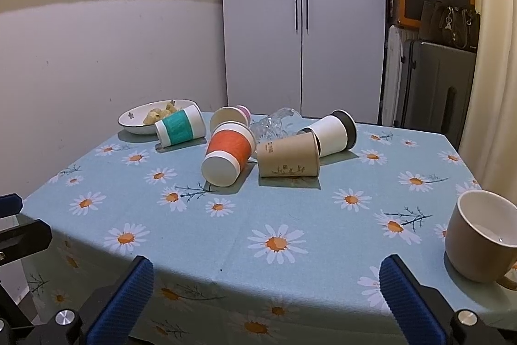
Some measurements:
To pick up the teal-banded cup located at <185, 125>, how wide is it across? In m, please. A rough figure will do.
roughly 0.06 meters

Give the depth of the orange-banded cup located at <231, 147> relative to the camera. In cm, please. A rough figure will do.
roughly 41 centimeters

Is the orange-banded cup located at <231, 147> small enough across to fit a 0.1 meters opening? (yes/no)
yes

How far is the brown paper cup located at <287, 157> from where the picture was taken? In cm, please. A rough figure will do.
roughly 40 centimeters

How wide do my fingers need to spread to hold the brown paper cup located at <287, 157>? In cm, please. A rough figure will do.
roughly 6 centimeters

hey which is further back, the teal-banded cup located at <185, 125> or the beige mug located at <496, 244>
the teal-banded cup

